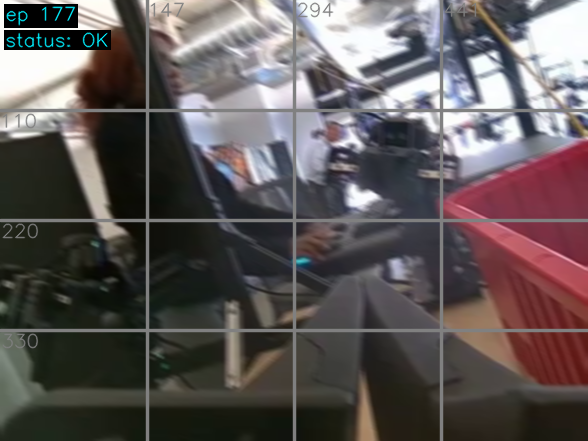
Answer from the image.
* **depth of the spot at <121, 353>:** 92.6 cm
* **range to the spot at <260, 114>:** 574.1 cm
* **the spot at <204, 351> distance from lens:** 91.4 cm
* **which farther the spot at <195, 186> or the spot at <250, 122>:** the spot at <250, 122>
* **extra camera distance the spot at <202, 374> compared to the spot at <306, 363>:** 80.9 cm
